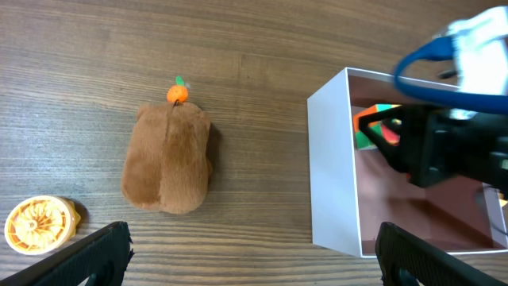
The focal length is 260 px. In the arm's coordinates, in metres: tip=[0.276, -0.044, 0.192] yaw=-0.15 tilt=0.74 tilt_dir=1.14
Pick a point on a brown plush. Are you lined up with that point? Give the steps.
Brown plush: pixel (167, 159)
Spot straight below the gripper: (206, 217)
Error right in the picture ≈ -0.042 m
Error up in the picture ≈ 0.047 m
Picture right, in the arm's axes = (cos(yaw), sin(yaw)) = (cos(-0.15), sin(-0.15)) = (0.989, -0.149)
Picture up, in the arm's axes = (-sin(yaw), cos(yaw)) = (0.149, 0.989)
Move = error right × picture right + error up × picture up = -0.042 × (0.989, -0.149) + 0.047 × (0.149, 0.989) = (-0.035, 0.053) m
Target = tip + move = (0.276, -0.044) + (-0.035, 0.053) = (0.241, 0.009) m
Length of the move = √((-0.035)² + 0.053²) = 0.064 m
Lined up (within 0.02 m)? 0.064 ≥ 0.02, so no
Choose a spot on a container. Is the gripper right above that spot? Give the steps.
Container: pixel (329, 159)
Spot straight below the gripper: (206, 217)
Error right in the picture ≈ 0.126 m
Error up in the picture ≈ 0.065 m
Picture right, in the arm's axes = (cos(yaw), sin(yaw)) = (cos(-0.15), sin(-0.15)) = (0.989, -0.149)
Picture up, in the arm's axes = (-sin(yaw), cos(yaw)) = (0.149, 0.989)
Move = error right × picture right + error up × picture up = 0.126 × (0.989, -0.149) + 0.065 × (0.149, 0.989) = (0.134, 0.046) m
Target = tip + move = (0.276, -0.044) + (0.134, 0.046) = (0.410, 0.002) m
Length of the move = √(0.134² + 0.046²) = 0.142 m
Lined up (within 0.02 m)? 0.142 ≥ 0.02, so no
